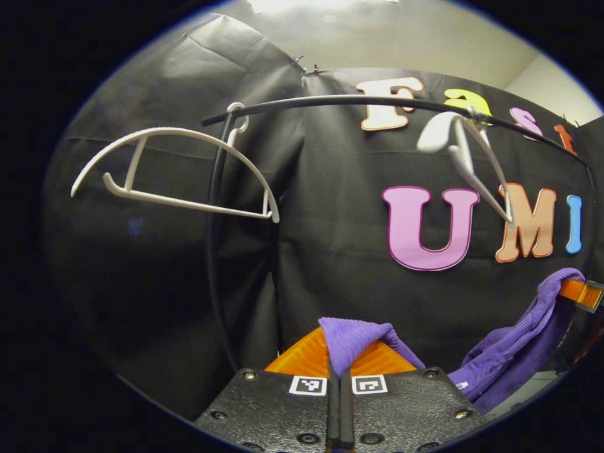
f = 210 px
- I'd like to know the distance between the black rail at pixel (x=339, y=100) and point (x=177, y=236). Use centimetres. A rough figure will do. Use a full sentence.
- The estimated distance from point (x=177, y=236) to the black rail at pixel (x=339, y=100) is 38 cm.
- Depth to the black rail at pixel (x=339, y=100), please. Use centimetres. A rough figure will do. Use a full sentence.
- Judging by eye, the black rail at pixel (x=339, y=100) is 21 cm from the camera.
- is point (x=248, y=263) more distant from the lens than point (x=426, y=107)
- Yes
